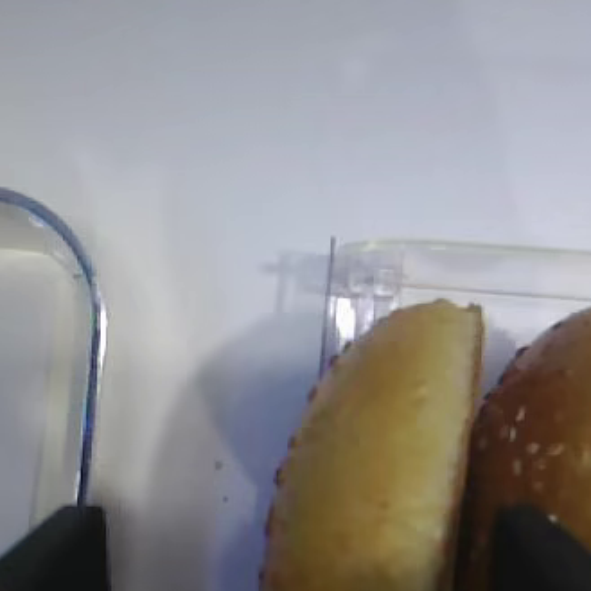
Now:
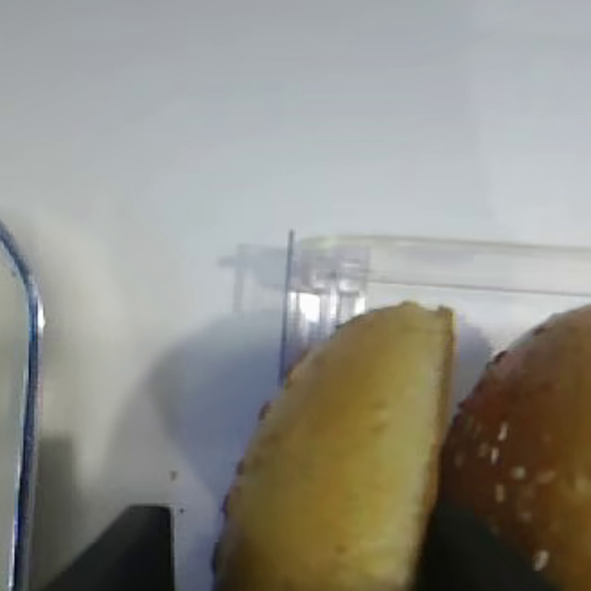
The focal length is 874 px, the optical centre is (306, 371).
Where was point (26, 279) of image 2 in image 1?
[90, 280]
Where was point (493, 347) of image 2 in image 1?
[516, 345]
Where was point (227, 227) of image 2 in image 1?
[271, 236]
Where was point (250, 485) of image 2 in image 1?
[302, 456]
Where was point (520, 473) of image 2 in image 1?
[534, 448]
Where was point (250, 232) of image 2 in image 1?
[292, 241]
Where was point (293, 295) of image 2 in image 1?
[333, 299]
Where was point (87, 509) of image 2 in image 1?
[139, 495]
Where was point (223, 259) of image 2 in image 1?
[268, 266]
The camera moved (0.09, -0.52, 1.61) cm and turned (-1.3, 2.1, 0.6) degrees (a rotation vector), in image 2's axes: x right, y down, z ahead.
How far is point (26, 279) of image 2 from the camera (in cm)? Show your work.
Match in image 1: (90, 280)
Lens distortion: small
With the camera's turn undone = (90, 280) rotated by (1.3, -2.1, -0.6) degrees = (54, 261)
Parallax in x = 54 − 26 = 28 px
Pixels from centre = 54 − 306 = -252 px
Depth = (focal length × move right − pixels from centre × move ahead) / parallax = (874 × 0.09 − (-252) × 1.61) / 28 = (78.66 − (-405.72)) / 28 = 484.38 / 28 = 17.3 cm
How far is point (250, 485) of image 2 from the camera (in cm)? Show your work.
Match in image 1: (302, 456)
Lens distortion: small
With the camera's turn undone = (302, 456) rotated by (1.3, -2.1, -0.6) degrees = (271, 436)
Parallax in y = 436 − 485 = -49 px
Pixels from centre = 436 − 371 = 65 px
Depth = (focal length × move down − pixels from centre × move ahead) / parallax = (874 × (-0.52) − 65 × 1.61) / (-49) = (-454.48 − 104.65) / (-49) = -559.13 / (-49) = 11.4 cm
